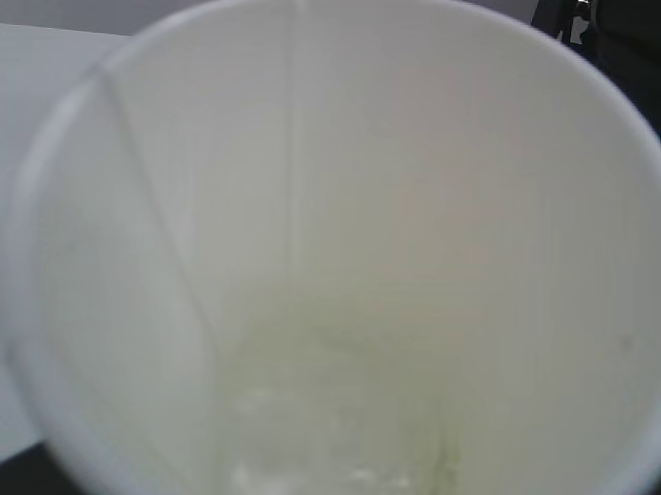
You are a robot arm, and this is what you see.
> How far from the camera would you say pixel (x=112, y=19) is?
The camera is 22.7 inches from pixel (x=112, y=19).
